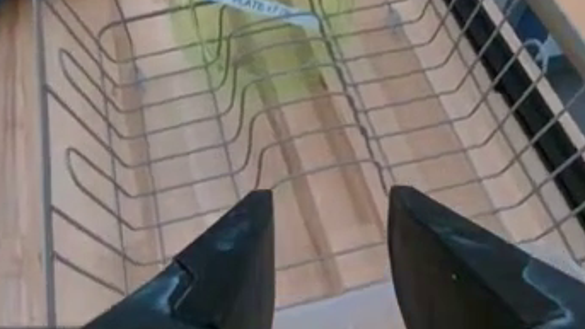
* **measured depth of pixel (144,277):** 0.403 meters
* **camera depth of pixel (319,80):** 0.484 meters
* **lens-to-pixel (376,104) distance:** 0.471 meters
* **depth to pixel (469,188):** 0.432 meters
* **camera range to pixel (265,23):** 0.512 meters
* **pixel (290,145) depth value:** 0.454 meters
* **pixel (306,113) camera range:** 0.468 meters
* **spatial distance pixel (144,277) to pixel (265,23):** 0.255 meters
